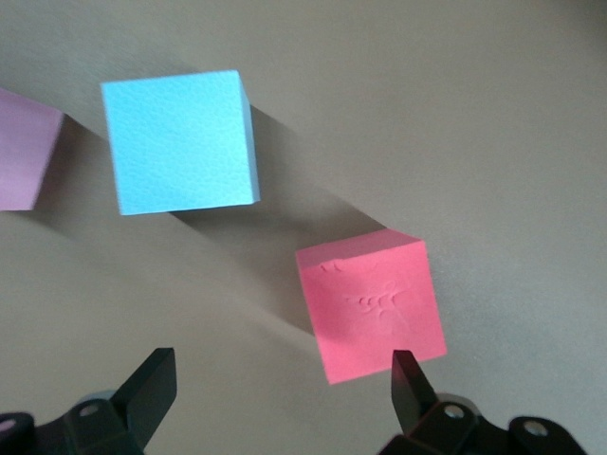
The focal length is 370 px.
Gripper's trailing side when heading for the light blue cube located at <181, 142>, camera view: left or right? right
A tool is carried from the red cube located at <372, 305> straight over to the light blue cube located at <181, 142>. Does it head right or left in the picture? left
